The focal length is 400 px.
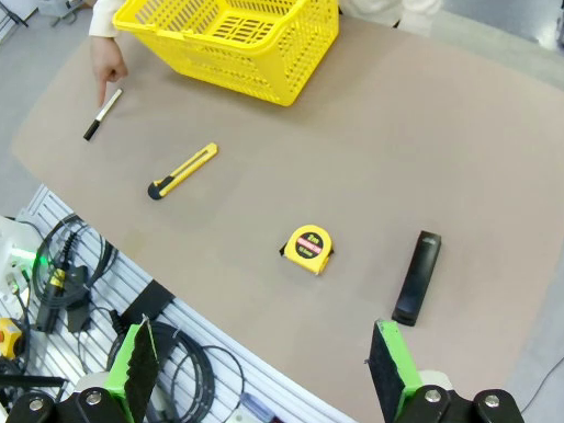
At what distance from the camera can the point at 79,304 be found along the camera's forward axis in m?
0.798

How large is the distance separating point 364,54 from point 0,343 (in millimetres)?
1018

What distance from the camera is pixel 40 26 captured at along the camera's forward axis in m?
2.921

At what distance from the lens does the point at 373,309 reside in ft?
1.665

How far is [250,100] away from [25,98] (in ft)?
8.868

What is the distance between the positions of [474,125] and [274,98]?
0.320m

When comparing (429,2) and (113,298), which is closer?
(429,2)

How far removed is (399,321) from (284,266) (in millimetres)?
178

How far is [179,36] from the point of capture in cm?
53.6

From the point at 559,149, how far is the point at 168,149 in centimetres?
66.3

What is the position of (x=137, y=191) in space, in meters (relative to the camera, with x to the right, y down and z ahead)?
(-0.260, -0.036, 0.687)

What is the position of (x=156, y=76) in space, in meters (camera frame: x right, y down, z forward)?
(-0.266, -0.290, 0.789)

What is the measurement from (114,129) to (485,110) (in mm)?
699

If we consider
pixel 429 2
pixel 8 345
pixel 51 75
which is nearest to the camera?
pixel 429 2

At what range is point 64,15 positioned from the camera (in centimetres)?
264.5

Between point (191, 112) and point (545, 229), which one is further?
point (191, 112)

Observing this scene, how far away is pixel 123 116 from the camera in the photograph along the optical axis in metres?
0.772

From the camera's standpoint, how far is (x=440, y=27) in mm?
1745

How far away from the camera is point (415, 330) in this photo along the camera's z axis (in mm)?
483

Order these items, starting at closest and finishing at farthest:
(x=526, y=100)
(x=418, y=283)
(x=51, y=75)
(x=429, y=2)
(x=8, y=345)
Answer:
(x=418, y=283), (x=526, y=100), (x=429, y=2), (x=8, y=345), (x=51, y=75)

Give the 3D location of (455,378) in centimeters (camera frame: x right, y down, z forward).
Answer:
(22.3, 21.2, 44.5)

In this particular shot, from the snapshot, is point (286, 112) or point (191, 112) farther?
point (191, 112)

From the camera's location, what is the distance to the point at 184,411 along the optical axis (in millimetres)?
662
